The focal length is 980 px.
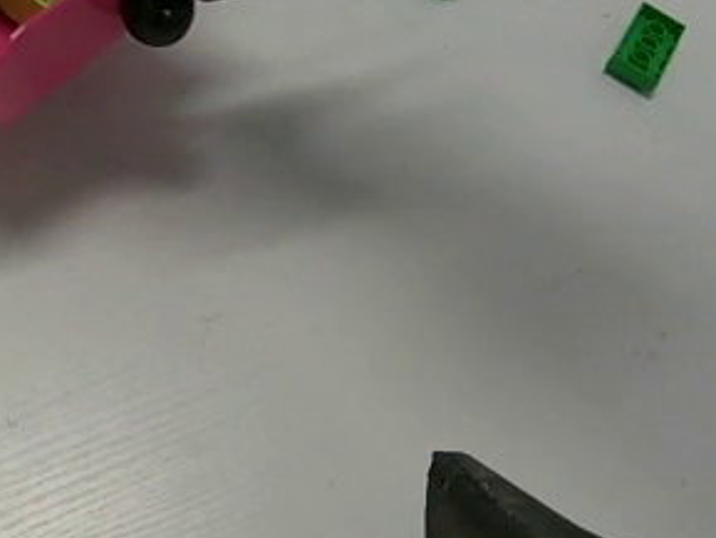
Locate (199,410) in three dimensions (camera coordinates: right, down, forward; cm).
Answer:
(-6.8, 6.1, 41.2)

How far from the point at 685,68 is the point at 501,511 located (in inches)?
23.40

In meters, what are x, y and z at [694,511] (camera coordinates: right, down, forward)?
(0.156, 0.115, 0.474)

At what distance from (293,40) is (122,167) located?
0.139 m

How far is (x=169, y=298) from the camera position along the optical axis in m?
0.437

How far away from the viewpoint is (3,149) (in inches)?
17.72

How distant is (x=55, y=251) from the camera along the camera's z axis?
43.0 centimetres

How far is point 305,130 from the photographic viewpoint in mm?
522

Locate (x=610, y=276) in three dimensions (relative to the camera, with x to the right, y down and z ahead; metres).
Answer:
(0.131, 0.005, 0.538)

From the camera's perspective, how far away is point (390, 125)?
54.4 cm

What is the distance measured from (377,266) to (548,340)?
0.304 ft

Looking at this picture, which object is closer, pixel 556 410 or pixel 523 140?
pixel 556 410

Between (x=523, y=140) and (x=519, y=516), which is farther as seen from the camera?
(x=523, y=140)

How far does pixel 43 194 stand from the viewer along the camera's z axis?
0.444m

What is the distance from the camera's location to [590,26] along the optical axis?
0.651 m

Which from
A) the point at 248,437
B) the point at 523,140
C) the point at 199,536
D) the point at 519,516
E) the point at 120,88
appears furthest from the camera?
the point at 523,140

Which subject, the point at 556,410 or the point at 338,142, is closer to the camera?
the point at 556,410

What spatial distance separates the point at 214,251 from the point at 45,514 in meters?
0.152

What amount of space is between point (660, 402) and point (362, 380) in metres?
0.156

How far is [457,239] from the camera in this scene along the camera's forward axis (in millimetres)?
515

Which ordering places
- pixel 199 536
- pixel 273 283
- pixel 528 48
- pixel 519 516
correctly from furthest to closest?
pixel 528 48 > pixel 273 283 > pixel 199 536 > pixel 519 516

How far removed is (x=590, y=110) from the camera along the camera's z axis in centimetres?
60.6

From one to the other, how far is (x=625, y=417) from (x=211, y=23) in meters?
0.298
